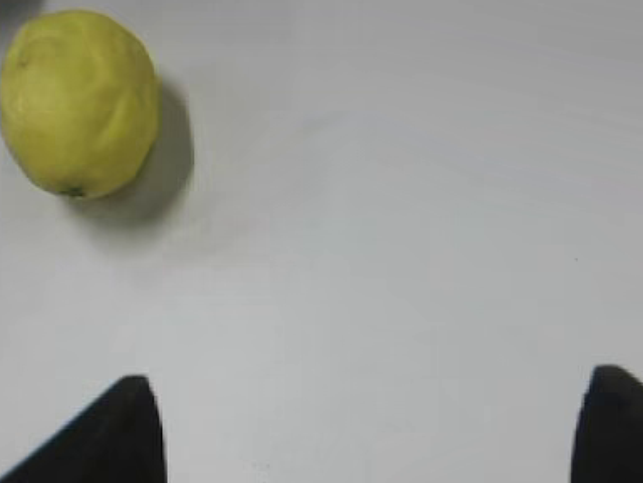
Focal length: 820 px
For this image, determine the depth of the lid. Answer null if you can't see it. null
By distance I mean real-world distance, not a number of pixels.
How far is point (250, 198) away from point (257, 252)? It comes to 0.027 m.
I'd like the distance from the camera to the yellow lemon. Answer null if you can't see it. It's 0.335 m away.
